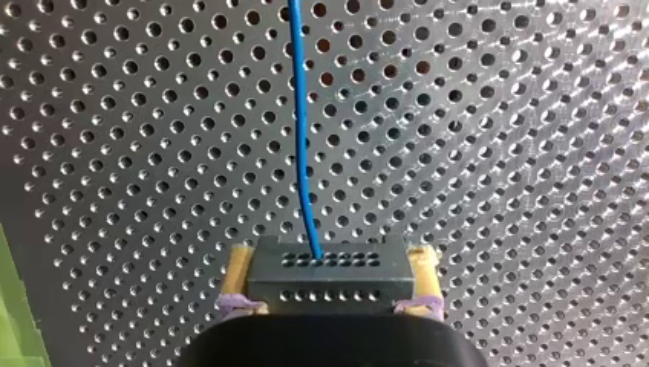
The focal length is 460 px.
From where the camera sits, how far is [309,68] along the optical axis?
0.29m

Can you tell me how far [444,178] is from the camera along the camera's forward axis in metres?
0.32

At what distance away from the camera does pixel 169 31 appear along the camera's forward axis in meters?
0.28

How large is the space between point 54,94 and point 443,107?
0.25 metres

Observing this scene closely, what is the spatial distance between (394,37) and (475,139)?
8.6cm

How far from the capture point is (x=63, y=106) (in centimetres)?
29.4

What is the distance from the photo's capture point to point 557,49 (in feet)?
0.94

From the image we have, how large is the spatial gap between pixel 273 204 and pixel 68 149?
139mm

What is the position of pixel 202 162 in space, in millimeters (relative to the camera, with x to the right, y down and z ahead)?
(-83, -23, 310)

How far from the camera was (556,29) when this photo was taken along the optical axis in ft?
0.92

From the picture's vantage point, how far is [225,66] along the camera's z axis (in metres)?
0.29

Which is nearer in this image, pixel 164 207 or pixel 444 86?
pixel 444 86

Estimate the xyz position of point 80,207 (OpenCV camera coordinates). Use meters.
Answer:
(-0.171, 0.008, 0.321)

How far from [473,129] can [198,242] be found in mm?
206

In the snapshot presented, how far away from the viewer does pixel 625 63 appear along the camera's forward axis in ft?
0.94

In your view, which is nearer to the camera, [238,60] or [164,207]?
[238,60]

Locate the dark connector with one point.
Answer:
(329, 288)
